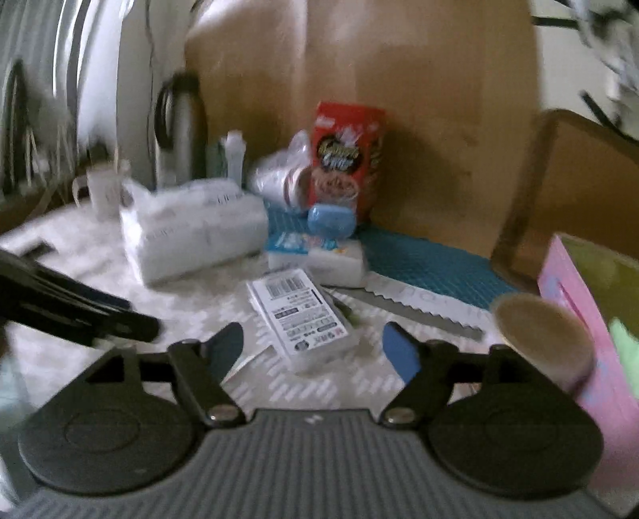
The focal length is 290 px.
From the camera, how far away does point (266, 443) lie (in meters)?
0.05

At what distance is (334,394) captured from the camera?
0.17 meters

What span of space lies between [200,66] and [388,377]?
0.74 metres

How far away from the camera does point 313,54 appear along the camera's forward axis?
455 millimetres

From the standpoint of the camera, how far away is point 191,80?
0.49 meters

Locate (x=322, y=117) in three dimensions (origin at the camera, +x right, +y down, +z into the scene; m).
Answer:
(0.009, -0.195, 0.390)

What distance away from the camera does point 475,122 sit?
1.230 ft

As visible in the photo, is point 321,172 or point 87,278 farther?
point 321,172

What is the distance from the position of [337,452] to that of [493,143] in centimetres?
47.1

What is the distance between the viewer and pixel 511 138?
355mm

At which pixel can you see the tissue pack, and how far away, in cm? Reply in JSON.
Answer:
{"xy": [192, 228], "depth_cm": 28.1}

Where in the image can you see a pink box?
[614, 391]

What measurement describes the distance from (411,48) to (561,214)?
349 millimetres

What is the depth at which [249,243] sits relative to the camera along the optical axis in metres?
0.33

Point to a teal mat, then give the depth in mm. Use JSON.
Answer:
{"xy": [427, 268], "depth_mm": 339}

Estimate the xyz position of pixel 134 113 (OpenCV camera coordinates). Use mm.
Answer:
(-491, -385, 630)

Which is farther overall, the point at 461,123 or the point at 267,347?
the point at 461,123

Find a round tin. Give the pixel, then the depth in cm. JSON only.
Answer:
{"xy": [545, 339], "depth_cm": 14.1}

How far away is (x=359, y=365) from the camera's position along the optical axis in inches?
7.72

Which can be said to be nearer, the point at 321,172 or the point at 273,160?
the point at 321,172

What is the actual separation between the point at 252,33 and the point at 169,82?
0.20 metres
